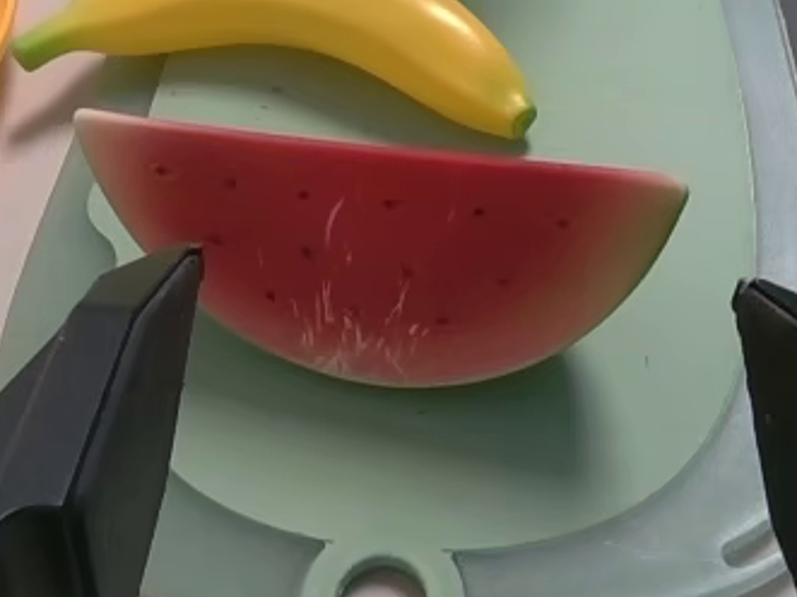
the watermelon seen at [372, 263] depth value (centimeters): 20.0
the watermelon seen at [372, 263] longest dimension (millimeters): 111
